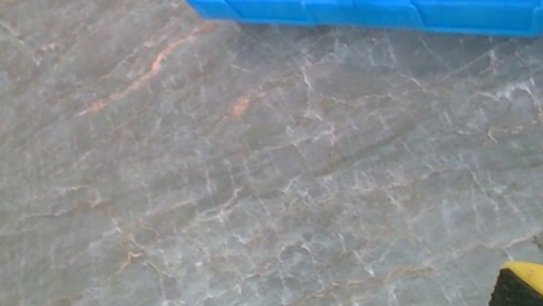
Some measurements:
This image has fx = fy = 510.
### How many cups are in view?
There are no cups in view.

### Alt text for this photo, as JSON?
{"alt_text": "A grey, marble-like surface with pale and orange veins, a blue plastic edge at the top and a yellow and black part in the bottom right corner."}

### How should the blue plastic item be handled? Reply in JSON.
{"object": "blue plastic item", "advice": "Grip it gently by its edge and lift it rather than dragging it across the surface."}

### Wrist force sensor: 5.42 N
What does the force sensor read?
The wrist force sensor reads 5.42 N.

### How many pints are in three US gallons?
There are 24 US pints in three US gallons.

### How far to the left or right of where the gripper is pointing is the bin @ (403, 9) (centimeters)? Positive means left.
-11.0

